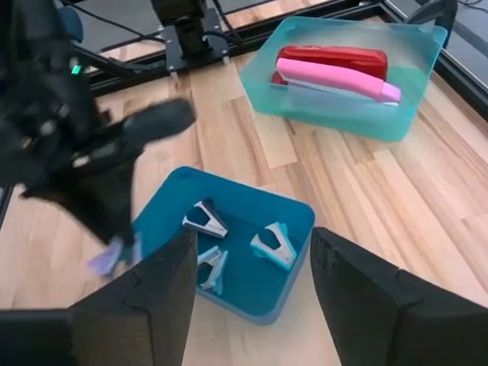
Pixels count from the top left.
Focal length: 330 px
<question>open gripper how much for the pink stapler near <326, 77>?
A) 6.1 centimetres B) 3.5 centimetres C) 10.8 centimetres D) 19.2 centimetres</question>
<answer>B) 3.5 centimetres</answer>
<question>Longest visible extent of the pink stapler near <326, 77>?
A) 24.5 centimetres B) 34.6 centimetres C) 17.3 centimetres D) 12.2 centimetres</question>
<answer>C) 17.3 centimetres</answer>
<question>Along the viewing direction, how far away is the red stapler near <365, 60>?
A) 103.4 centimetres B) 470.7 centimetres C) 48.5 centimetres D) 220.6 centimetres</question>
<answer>C) 48.5 centimetres</answer>
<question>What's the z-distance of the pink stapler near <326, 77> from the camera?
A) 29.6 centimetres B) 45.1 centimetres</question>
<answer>B) 45.1 centimetres</answer>
